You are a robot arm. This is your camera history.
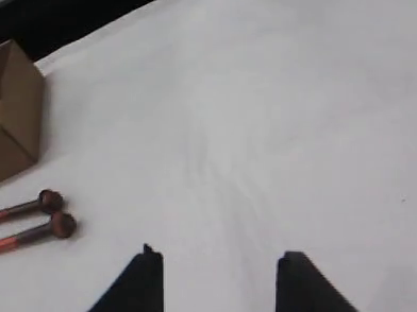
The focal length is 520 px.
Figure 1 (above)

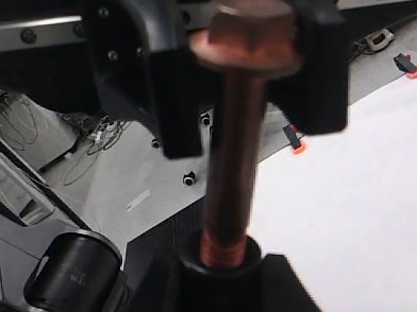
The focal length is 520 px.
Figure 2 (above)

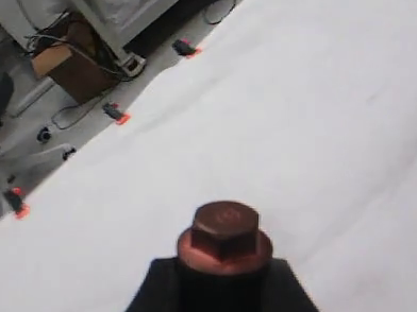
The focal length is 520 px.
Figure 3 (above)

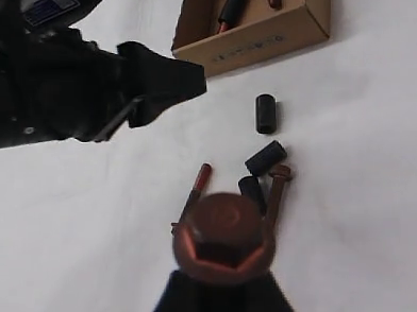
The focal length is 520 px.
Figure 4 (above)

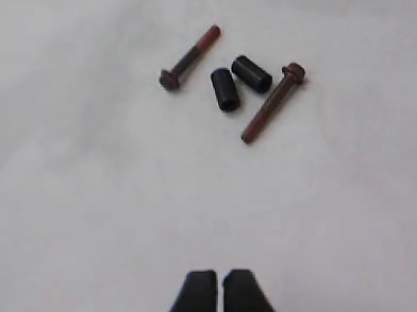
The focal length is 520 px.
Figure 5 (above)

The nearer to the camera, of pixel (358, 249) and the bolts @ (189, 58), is pixel (358, 249).
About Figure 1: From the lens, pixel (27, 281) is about 37cm away.
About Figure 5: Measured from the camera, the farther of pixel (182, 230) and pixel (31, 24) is pixel (31, 24).
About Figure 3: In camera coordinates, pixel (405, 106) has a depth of 44cm.
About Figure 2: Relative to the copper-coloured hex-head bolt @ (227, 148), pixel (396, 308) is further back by 32cm.
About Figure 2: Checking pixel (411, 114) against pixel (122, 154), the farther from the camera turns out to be pixel (122, 154).
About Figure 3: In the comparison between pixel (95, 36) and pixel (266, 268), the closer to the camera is pixel (266, 268).
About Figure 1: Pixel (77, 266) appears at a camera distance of 36cm.
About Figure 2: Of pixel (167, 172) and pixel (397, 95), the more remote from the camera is pixel (167, 172).
